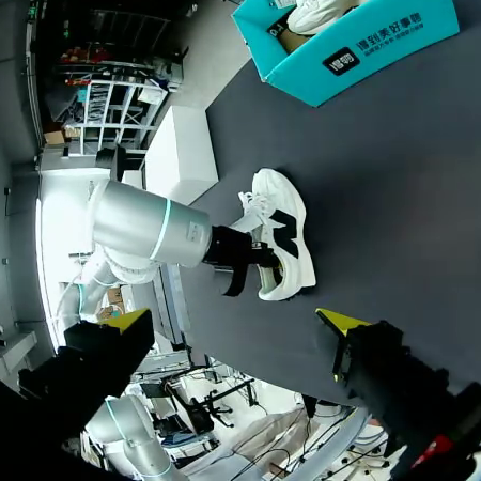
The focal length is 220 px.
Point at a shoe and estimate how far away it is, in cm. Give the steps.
Position in the image: (274, 200)
Opposite edges: (266, 169), (290, 296)
Span in pixels = √((290 − 266)² + (296 − 169)²) = 129 px
Physical span ≈ 27.7 cm
Distance = focal length × physical span ÷ span in pixels = 220 × 27.7 ÷ 129 = 47.2 cm
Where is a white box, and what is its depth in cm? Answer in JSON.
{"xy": [179, 159], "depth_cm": 64.8}
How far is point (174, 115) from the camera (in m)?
0.676
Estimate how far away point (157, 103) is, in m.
3.153
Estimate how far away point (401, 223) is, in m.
0.298
